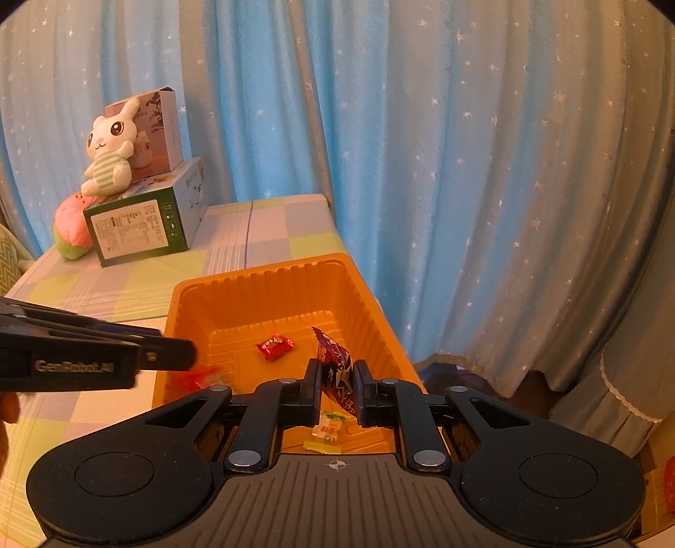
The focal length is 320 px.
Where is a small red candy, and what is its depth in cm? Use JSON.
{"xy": [274, 347], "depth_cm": 33.2}
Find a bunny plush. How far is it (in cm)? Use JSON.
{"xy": [110, 148], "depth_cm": 42.7}
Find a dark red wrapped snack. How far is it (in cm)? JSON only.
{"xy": [336, 363], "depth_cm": 13.5}
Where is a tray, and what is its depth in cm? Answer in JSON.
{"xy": [253, 274], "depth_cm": 36.3}
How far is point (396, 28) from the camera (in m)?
0.518
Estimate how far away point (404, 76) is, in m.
0.588
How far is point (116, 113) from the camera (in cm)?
45.2
